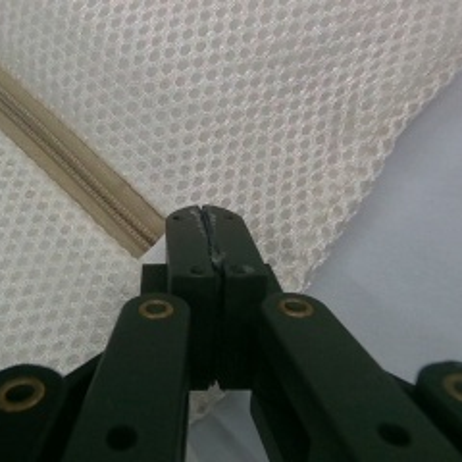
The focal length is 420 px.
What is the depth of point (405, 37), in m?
0.124
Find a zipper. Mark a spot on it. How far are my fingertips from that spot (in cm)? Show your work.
Where the fingertips would meet: pixel (209, 255), depth ≈ 11.2 cm
Zipper: pixel (29, 120), depth ≈ 11.8 cm
Ahead = object depth - fingertip depth = 11.8 - 11.2 = 0.6 cm
Right of the fingertips ≈ -5.0 cm
Down from the fingertips ≈ -3.8 cm
Distance = √(ahead² + right² + down²) = √(0.6² + (-5.0)² + (-3.8)²) = 6.3 cm
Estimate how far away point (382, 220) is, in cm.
11.1
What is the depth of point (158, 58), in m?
0.112
